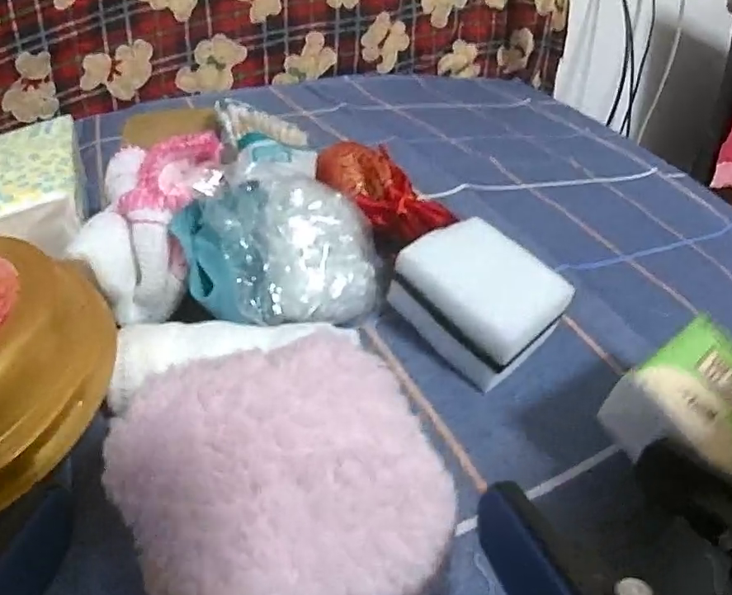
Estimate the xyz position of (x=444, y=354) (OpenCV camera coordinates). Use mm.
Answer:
(30, 21, 187)

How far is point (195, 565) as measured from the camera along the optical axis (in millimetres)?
87

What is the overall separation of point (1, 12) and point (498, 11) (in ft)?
1.891

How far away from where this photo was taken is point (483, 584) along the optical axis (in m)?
0.120

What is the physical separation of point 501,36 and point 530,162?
0.341 metres

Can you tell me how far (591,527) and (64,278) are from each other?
0.181 meters

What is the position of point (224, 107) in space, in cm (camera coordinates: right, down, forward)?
(-7.3, -10.6, 25.6)

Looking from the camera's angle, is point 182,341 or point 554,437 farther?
point 554,437

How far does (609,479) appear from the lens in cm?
15.2

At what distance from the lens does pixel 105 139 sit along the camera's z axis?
357 mm

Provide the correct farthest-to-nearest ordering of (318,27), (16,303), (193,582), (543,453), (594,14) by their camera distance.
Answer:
(594,14), (318,27), (543,453), (16,303), (193,582)

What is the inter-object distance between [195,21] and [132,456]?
473 mm

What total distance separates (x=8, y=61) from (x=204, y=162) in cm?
32.5

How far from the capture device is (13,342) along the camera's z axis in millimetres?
102

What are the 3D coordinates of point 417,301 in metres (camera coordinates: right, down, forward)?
(0.019, 0.001, 0.189)

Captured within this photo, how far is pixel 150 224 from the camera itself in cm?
16.7

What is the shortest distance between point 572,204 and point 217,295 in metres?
0.264

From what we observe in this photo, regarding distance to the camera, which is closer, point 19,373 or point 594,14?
point 19,373

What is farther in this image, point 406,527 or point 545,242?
point 545,242

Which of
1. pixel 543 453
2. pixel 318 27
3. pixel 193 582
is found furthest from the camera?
pixel 318 27

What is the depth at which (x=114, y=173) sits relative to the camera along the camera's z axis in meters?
0.203

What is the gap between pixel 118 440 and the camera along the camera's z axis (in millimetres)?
97

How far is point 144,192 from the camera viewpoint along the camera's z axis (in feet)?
0.605
